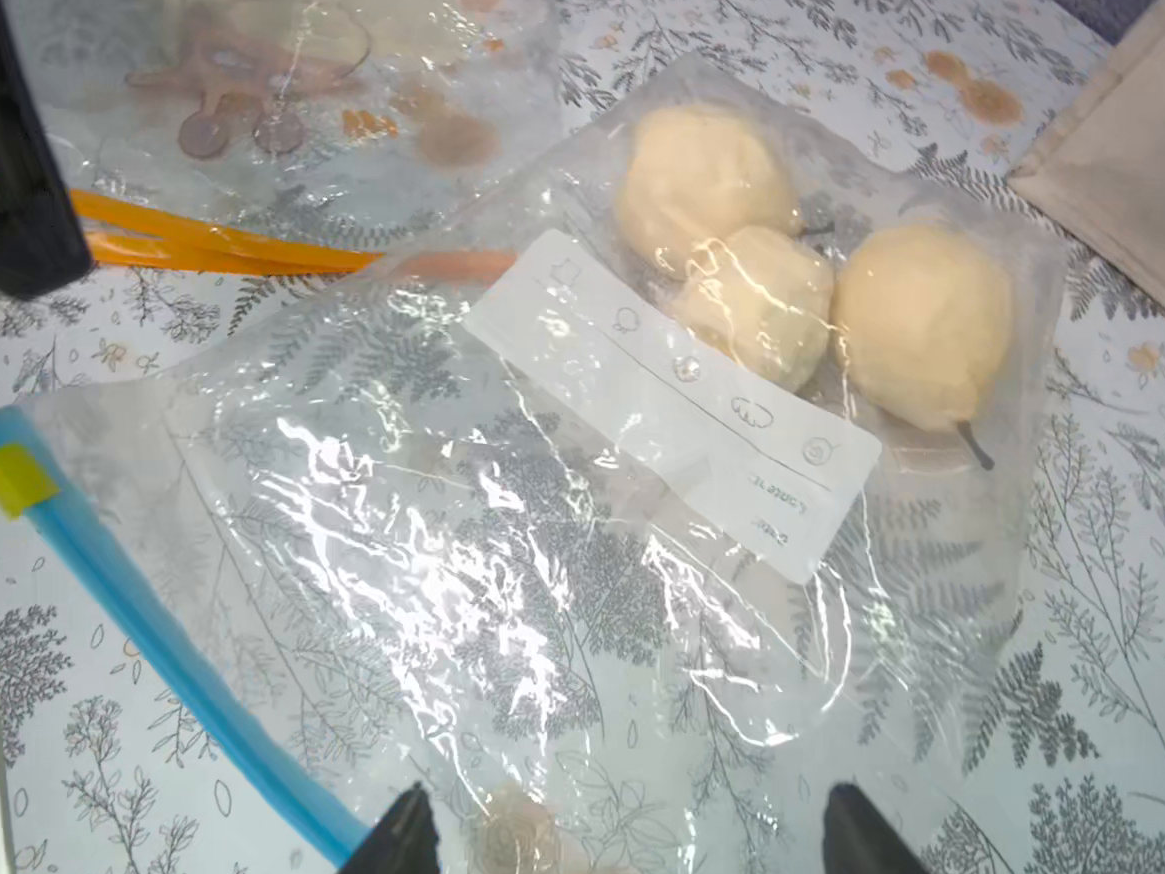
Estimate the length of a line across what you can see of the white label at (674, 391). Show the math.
Real span ≈ 5.9 cm
Edges: (631, 456), (706, 344)
Span in the image = √((706 − 631)² + (456 − 344)²) = 135 px
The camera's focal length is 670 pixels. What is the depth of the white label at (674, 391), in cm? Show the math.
Distance = focal length × real span ÷ span in the image = 670 × 5.9 ÷ 135 = 29.3 cm
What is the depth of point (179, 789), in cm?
22.3
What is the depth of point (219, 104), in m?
0.377
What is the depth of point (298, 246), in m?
0.325
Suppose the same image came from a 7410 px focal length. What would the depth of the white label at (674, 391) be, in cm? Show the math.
Distance = focal length × real span ÷ span in the image = 7410 × 5.9 ÷ 135 = 323.8 cm
